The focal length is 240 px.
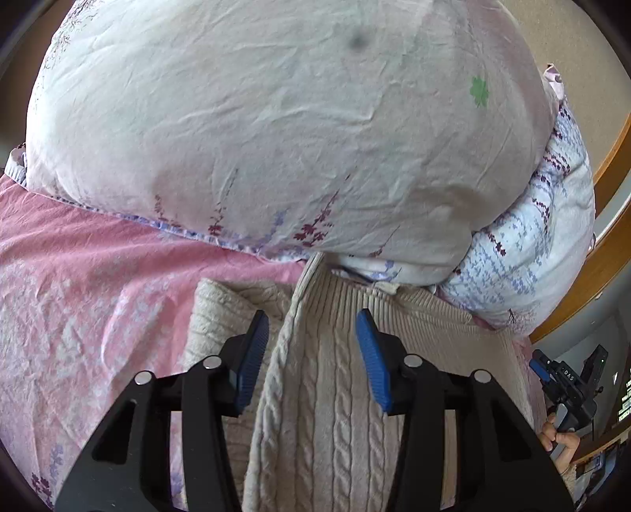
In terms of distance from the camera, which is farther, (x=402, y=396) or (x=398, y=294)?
(x=398, y=294)

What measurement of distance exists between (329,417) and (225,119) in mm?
191

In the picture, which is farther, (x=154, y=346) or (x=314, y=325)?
(x=314, y=325)

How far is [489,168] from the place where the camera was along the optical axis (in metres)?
0.143

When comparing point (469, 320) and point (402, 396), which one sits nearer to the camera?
point (402, 396)

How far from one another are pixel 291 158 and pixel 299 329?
113 millimetres

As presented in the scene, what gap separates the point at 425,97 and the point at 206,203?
0.460 feet

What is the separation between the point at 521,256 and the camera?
233 millimetres

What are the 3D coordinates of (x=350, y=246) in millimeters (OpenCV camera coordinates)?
(28, -8, 181)

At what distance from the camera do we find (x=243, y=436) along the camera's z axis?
10.3 cm

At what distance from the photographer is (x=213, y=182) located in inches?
4.78

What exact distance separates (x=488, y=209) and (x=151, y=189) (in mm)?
286

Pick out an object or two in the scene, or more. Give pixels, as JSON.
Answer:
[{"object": "pink floral bedsheet", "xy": [87, 299]}, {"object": "cream cable-knit sweater", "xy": [327, 378]}]

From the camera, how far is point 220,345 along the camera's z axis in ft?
0.422

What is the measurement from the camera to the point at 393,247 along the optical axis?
0.187 meters

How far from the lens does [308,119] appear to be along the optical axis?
0.104m

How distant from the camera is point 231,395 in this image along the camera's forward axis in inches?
2.56

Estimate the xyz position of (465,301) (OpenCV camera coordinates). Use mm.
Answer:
(221, 65, 302)
